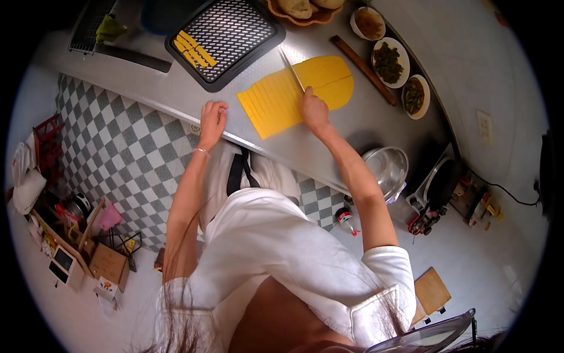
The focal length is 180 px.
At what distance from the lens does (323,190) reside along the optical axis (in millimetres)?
1680

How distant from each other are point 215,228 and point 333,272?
0.251 metres

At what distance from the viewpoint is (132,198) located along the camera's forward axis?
1.403 meters

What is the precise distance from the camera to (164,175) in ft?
4.323

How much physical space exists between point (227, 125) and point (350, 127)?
412 mm

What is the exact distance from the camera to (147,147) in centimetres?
115.4

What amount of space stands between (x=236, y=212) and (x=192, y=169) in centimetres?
14.5

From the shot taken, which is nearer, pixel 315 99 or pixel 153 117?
pixel 315 99

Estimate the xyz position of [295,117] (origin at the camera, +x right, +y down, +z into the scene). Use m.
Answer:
(0.045, -0.169, 0.498)

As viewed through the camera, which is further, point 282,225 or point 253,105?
point 253,105

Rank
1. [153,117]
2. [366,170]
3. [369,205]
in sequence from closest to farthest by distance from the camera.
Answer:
[369,205] < [366,170] < [153,117]

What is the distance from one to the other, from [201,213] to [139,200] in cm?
153.2

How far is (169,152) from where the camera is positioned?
1.206 meters

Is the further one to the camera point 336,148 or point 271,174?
point 271,174

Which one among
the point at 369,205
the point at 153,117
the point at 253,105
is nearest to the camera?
the point at 369,205

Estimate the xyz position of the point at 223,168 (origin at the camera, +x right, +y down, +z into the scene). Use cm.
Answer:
(-16.3, -2.5, 50.5)

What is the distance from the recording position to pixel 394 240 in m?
0.256

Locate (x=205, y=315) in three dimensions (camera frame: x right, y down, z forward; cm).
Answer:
(-8.4, 15.6, 14.6)

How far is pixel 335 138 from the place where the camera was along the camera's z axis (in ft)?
1.276

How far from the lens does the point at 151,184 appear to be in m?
1.344

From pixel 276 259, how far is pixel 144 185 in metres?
1.682

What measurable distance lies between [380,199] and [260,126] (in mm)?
367

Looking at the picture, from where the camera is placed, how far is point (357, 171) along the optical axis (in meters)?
0.357
